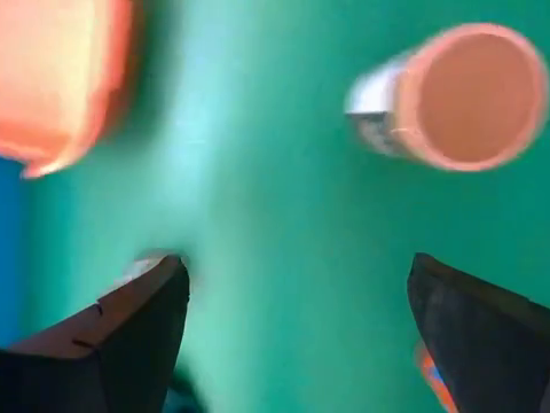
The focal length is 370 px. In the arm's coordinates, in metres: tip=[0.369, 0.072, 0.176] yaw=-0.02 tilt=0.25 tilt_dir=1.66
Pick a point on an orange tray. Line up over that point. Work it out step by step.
Orange tray: pixel (9, 67)
Where the gripper would land: (284, 213)
Error right in the image ≈ -0.184 m
Error up in the image ≈ 0.102 m
Image right, in the arm's axes = (cos(yaw), sin(yaw)) = (cos(-0.02), sin(-0.02)) = (1.000, -0.020)
Image up, in the arm's axes = (-sin(yaw), cos(yaw)) = (0.020, 1.000)
Move = error right × image right + error up × image up = -0.184 × (1.000, -0.020) + 0.102 × (0.020, 1.000) = (-0.182, 0.106) m
Target = tip + move = (0.369, 0.072) + (-0.182, 0.106) = (0.187, 0.178) m
Distance to move = √((-0.182)² + 0.106²) = 0.211 m
Lined up before the move (within 0.02 m)? 0.211 ≥ 0.02, so no
